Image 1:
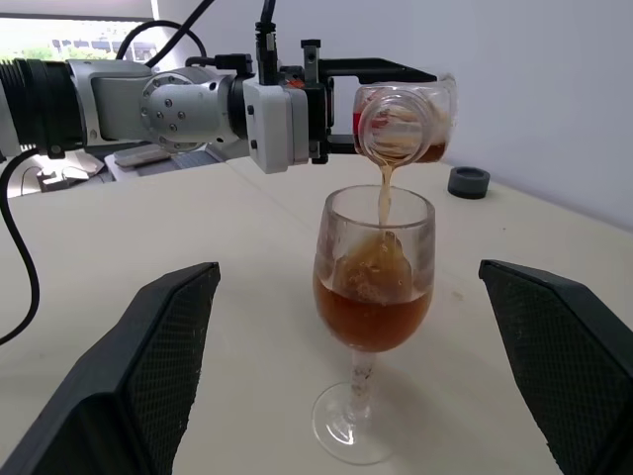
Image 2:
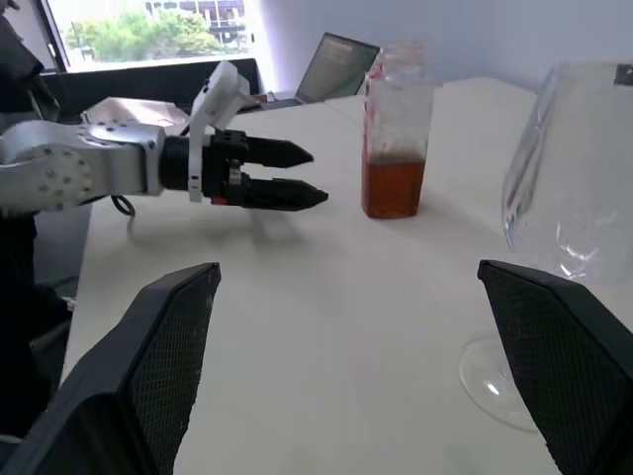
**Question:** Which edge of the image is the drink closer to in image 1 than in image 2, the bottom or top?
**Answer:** bottom

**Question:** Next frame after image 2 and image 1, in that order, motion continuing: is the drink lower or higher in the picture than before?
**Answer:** lower

